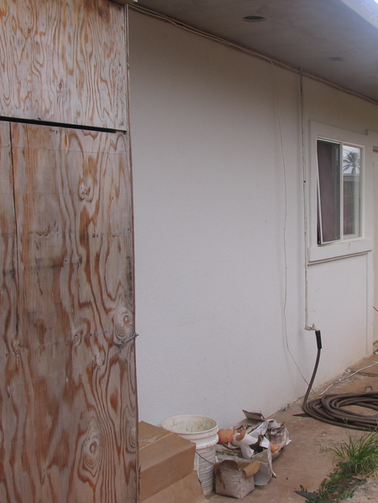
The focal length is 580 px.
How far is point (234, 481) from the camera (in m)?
3.56
